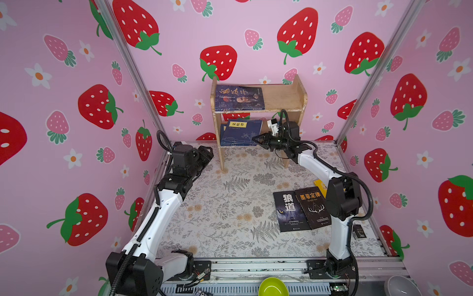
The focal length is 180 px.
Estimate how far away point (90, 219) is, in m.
0.648
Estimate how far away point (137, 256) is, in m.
0.401
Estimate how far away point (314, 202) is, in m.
0.934
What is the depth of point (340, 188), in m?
0.535
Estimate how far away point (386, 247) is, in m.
0.859
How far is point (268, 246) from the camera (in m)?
0.819
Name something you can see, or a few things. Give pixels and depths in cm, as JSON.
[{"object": "black wolf cover book", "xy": [291, 217], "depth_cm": 88.6}, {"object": "black antler cover book", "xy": [310, 199], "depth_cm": 94.6}, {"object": "small black card box", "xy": [360, 234], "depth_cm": 83.4}]
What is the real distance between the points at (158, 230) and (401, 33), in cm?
117.2
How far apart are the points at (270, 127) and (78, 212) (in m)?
0.794
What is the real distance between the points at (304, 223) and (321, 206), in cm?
13.5
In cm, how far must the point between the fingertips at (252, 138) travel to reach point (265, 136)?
7.2
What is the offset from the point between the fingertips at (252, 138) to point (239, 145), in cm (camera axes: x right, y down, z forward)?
-6.5, 2.8, 3.9
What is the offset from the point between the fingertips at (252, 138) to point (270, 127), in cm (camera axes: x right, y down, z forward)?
8.3, -4.9, -3.3
